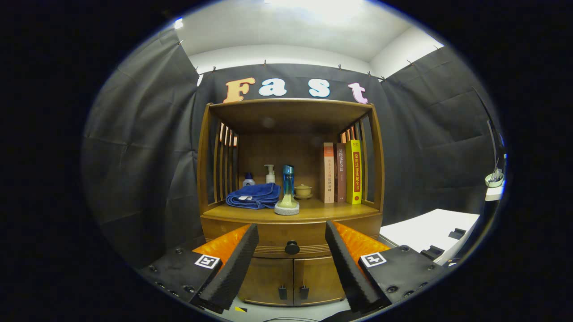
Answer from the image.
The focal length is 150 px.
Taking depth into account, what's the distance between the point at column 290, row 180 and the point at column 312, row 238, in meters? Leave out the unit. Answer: 0.377
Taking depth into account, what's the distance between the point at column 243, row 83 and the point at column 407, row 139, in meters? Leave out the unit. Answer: 1.627
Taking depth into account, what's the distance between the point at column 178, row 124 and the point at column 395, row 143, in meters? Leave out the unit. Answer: 1.843
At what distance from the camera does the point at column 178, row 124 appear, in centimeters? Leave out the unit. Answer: 87.8
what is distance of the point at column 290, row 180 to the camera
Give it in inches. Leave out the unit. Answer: 27.8
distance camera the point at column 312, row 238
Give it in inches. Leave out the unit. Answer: 14.6
